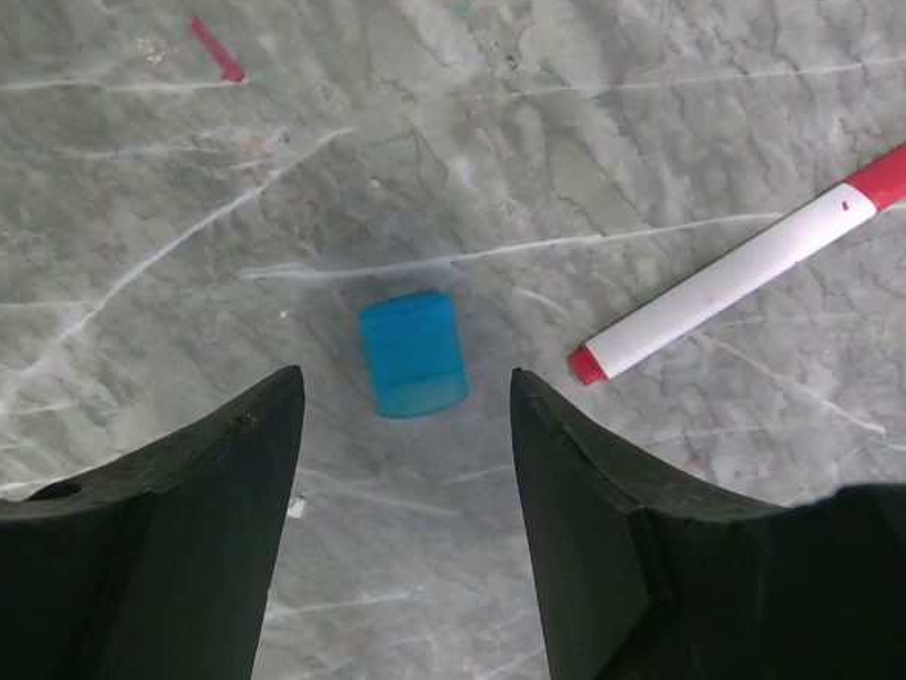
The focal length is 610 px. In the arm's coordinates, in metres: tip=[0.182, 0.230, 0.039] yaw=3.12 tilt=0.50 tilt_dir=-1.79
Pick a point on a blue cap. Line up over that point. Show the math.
Blue cap: at (411, 330)
Spot straight below the gripper: (399, 348)
Offset right in the image ~ 0.003 m
Offset up in the image ~ 0.005 m
Image right, in the arm's axes = (cos(yaw), sin(yaw)) = (cos(3.12), sin(3.12)) = (-1.000, 0.022)
Image up, in the arm's axes = (-sin(yaw), cos(yaw)) = (-0.022, -1.000)
Move = offset right * image right + offset up * image up = 0.003 * (-1.000, 0.022) + 0.005 * (-0.022, -1.000) = (-0.003, -0.005) m
Target = tip + move = (0.182, 0.230) + (-0.003, -0.005) = (0.179, 0.225) m
Distance to move = sqrt((-0.003)**2 + (-0.005)**2) = 0.006 m
Lined up to begin with (within 0.02 m)? 0.006 < 0.02, so yes
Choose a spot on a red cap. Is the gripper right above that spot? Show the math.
Red cap: at (583, 360)
Spot straight below the gripper: (399, 348)
Offset right in the image ~ 0.054 m
Offset up in the image ~ -0.009 m
Image right, in the arm's axes = (cos(yaw), sin(yaw)) = (cos(3.12), sin(3.12)) = (-1.000, 0.022)
Image up, in the arm's axes = (-sin(yaw), cos(yaw)) = (-0.022, -1.000)
Move = offset right * image right + offset up * image up = 0.054 * (-1.000, 0.022) + (-0.009) * (-0.022, -1.000) = (-0.054, 0.010) m
Target = tip + move = (0.182, 0.230) + (-0.054, 0.010) = (0.128, 0.240) m
Distance to move = sqrt((-0.054)**2 + 0.010**2) = 0.055 m
Lined up (within 0.02 m)? 0.055 >= 0.02, so no
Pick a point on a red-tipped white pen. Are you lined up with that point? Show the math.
Red-tipped white pen: at (877, 186)
Spot straight below the gripper: (399, 348)
Offset right in the image ~ 0.133 m
Offset up in the image ~ 0.042 m
Image right, in the arm's axes = (cos(yaw), sin(yaw)) = (cos(3.12), sin(3.12)) = (-1.000, 0.022)
Image up, in the arm's axes = (-sin(yaw), cos(yaw)) = (-0.022, -1.000)
Move = offset right * image right + offset up * image up = 0.133 * (-1.000, 0.022) + 0.042 * (-0.022, -1.000) = (-0.134, -0.039) m
Target = tip + move = (0.182, 0.230) + (-0.134, -0.039) = (0.048, 0.191) m
Distance to move = sqrt((-0.134)**2 + (-0.039)**2) = 0.140 m
Lined up (within 0.02 m)? 0.140 >= 0.02, so no
